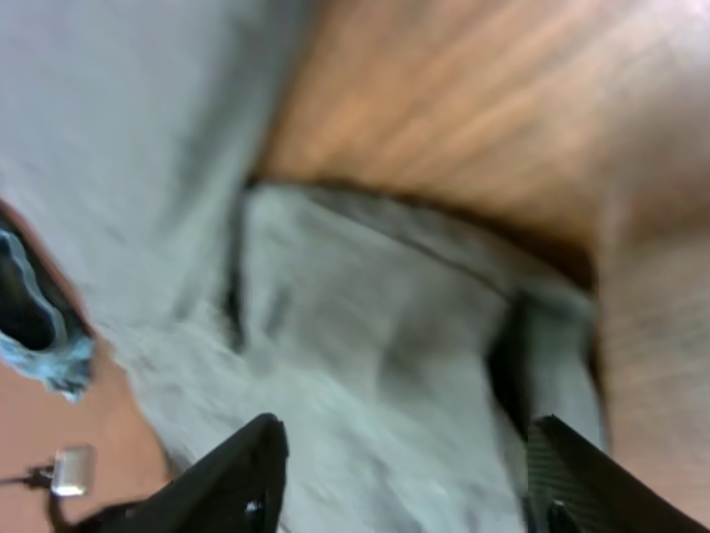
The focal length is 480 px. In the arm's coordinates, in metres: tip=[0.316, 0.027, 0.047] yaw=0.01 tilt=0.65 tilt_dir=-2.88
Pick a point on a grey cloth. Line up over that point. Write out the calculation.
Grey cloth: pixel (374, 256)
Spot straight below the gripper: (526, 302)
Offset right in the picture ≈ -0.054 m
Offset up in the picture ≈ -0.005 m (as if seen from straight overhead; perspective puts the point's pixel above the landing spot)
Picture right, in the arm's axes = (cos(yaw), sin(yaw)) = (cos(0.01), sin(0.01)) = (1.000, 0.010)
Picture up, in the arm's axes = (-sin(yaw), cos(yaw)) = (-0.010, 1.000)
Move = offset right × picture right + offset up × picture up = -0.054 × (1.000, 0.010) + (-0.005) × (-0.010, 1.000) = (-0.054, -0.006) m
Goal = tip + move = (0.316, 0.027) + (-0.054, -0.006) = (0.262, 0.021) m
Distance to move = √((-0.054)² + (-0.006)²) = 0.054 m
Already lined up (within 0.02 m)? 0.054 ≥ 0.02, so no
